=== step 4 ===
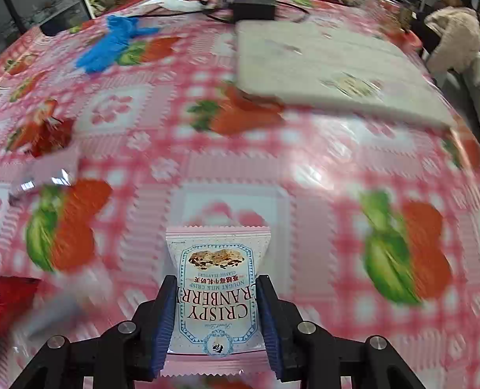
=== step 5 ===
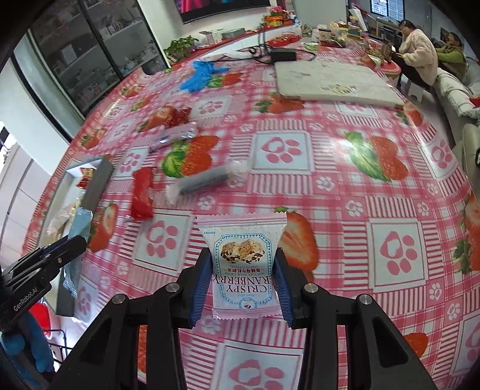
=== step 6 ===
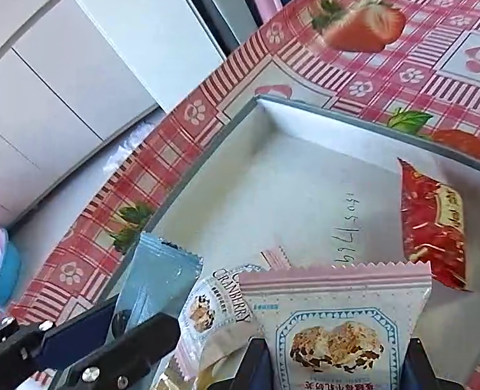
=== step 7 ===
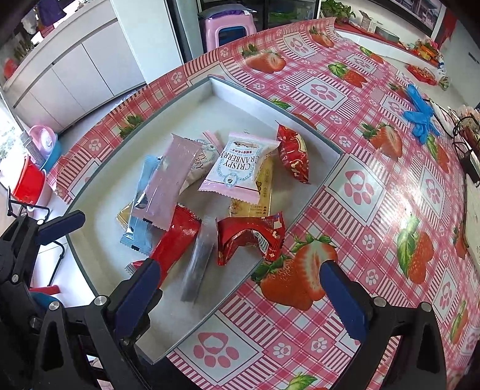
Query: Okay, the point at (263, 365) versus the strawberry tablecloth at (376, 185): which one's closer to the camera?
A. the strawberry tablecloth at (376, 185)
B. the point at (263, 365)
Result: B
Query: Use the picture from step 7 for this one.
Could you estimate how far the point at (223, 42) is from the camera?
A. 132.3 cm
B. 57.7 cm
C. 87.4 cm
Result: C
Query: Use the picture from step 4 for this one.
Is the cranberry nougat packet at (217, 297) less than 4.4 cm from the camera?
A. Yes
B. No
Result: B
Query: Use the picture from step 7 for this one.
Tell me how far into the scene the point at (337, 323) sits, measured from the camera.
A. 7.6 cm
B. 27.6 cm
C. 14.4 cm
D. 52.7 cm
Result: C
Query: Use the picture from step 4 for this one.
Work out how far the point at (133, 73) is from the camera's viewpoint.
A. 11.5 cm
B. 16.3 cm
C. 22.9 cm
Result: C
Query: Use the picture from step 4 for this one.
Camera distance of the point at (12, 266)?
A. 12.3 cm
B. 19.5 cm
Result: A
